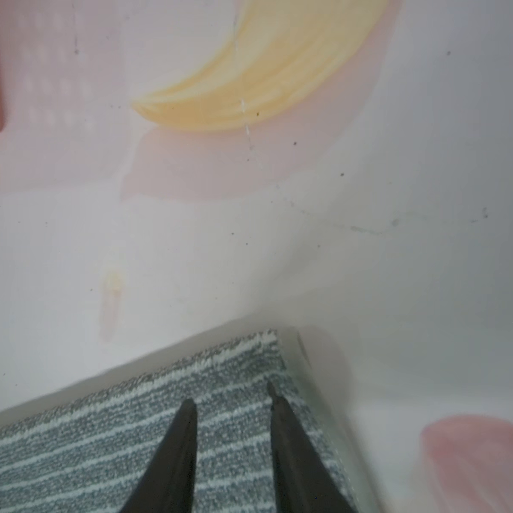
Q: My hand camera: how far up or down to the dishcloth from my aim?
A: down 78 mm
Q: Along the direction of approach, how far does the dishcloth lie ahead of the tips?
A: ~30 mm
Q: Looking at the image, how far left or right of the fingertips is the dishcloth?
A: left 90 mm
